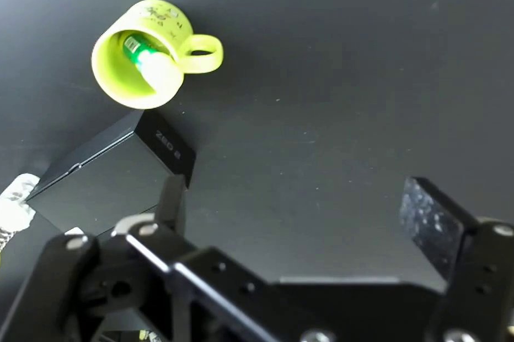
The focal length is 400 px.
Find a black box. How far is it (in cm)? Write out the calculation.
Pixel: (99, 185)
Edge pixels: (49, 220), (179, 136)
Span in the image = √((179 − 49)² + (220 − 136)²) = 155 px
True span ≈ 20.7 cm
Distance = focal length × true span / span in the image = 400 × 20.7 / 155 = 53.4 cm
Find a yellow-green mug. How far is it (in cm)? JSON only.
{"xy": [155, 19], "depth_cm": 38.9}
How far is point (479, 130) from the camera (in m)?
0.497
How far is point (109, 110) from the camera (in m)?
0.527
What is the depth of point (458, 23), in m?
0.429
